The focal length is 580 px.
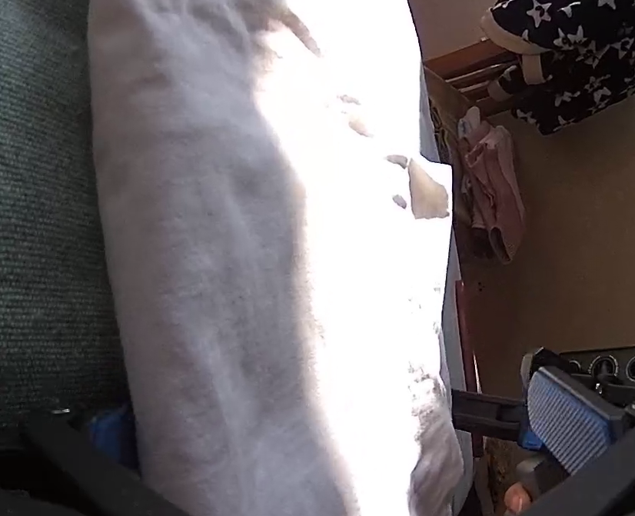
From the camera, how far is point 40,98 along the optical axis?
0.12 m

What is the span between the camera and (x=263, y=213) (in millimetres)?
169

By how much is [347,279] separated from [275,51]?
3.60 inches

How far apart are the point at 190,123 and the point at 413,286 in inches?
6.97

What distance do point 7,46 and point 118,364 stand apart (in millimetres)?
80

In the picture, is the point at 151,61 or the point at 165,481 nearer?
the point at 165,481

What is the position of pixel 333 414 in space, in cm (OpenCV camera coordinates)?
(0.5, 5.2, 18.7)

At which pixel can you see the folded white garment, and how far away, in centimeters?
[240, 211], 15.7 centimeters

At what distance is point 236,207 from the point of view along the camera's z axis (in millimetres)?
155

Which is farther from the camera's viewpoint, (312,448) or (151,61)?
(312,448)

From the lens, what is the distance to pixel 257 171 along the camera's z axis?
6.71 inches

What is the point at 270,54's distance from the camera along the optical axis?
200mm

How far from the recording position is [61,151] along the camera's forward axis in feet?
0.41

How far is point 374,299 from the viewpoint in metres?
0.25

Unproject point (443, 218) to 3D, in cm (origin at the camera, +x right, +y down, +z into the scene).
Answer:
(7.1, -2.2, 31.8)

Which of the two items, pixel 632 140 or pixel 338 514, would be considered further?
pixel 632 140

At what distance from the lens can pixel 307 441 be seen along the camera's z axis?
164 mm

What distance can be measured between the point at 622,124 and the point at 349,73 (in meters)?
1.23
